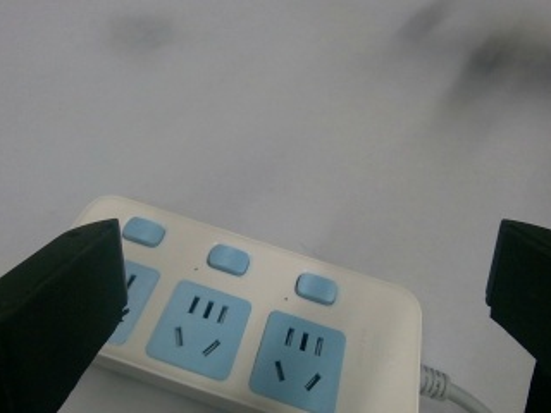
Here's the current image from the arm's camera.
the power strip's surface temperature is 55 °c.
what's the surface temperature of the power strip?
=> it's 55 °c.
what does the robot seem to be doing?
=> it looks like the open gripper is hovering over a power strip, maybe to press a switch, plug something in or pick it up, but the exact task isn't clear.
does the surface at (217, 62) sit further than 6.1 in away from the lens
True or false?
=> true
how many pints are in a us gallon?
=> 8 pints
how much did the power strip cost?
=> i can't tell its price from a photo.
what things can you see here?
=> there's a white and blue power strip with a cord on a pale surface, plus two dark gripper fingers at the edges.
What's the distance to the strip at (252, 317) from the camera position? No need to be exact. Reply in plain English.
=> Maybe 6 in.
